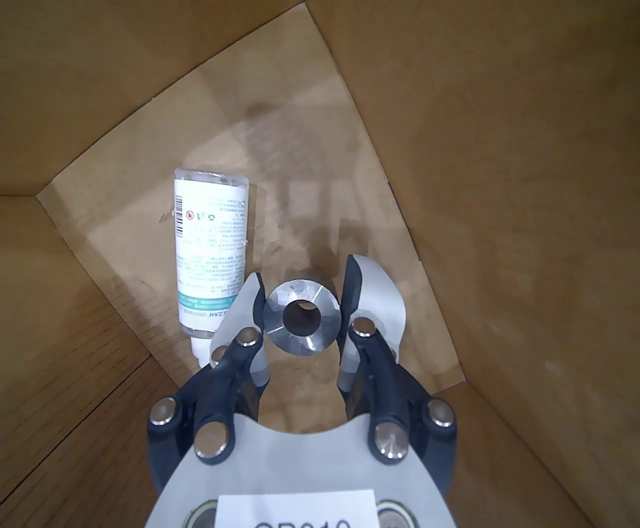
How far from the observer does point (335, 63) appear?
0.134 metres

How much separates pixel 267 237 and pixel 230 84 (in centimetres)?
9.5

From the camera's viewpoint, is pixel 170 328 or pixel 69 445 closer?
pixel 69 445

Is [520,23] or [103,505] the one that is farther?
[103,505]

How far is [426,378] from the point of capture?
0.193 metres

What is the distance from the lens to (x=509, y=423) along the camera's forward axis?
0.472ft

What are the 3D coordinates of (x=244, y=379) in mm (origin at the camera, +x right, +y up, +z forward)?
(-24, -38, 77)

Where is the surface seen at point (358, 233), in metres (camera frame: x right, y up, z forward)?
(0.027, 0.017, 0.164)

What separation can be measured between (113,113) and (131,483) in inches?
8.46

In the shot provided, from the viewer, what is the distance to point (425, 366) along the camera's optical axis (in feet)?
0.623

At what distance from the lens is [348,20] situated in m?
0.093

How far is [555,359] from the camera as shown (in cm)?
7.6

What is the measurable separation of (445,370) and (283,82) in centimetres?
23.5

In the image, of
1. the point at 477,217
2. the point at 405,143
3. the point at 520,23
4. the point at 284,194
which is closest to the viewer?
the point at 520,23

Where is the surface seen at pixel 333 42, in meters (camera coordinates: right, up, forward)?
(0.008, 0.113, 0.120)

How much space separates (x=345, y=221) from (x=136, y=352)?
0.597 feet

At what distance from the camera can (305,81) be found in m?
0.141

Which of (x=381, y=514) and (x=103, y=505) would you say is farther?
(x=103, y=505)

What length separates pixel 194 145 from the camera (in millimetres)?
149

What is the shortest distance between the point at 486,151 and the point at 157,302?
0.206 m

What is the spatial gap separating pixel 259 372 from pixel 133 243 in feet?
0.465

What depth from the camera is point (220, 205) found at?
0.128m

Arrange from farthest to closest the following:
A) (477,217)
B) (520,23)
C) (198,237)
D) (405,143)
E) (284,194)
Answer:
1. (284,194)
2. (198,237)
3. (405,143)
4. (477,217)
5. (520,23)
